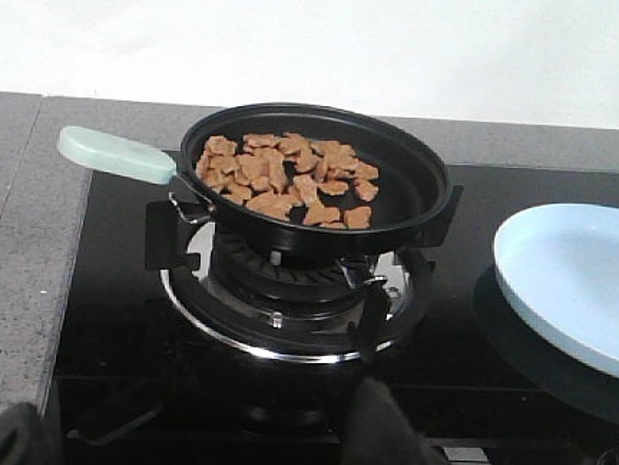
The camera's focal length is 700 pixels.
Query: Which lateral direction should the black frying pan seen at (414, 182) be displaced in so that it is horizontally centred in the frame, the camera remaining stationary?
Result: Left.
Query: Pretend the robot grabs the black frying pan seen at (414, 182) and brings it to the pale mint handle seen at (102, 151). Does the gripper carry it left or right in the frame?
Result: Left.
